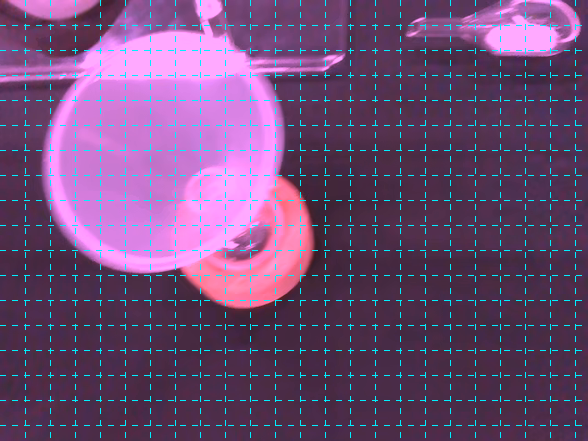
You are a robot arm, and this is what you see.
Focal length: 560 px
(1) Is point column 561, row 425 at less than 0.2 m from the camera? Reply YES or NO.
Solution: NO
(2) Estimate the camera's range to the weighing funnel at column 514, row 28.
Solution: 0.369 m
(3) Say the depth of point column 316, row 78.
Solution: 0.393 m
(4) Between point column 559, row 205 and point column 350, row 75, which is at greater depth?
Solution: point column 350, row 75
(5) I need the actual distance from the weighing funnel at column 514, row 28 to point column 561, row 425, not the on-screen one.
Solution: 0.244 m
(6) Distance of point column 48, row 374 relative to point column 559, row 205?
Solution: 0.322 m
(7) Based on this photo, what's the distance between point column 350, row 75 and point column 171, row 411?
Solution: 0.246 m
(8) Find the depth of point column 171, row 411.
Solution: 0.322 m
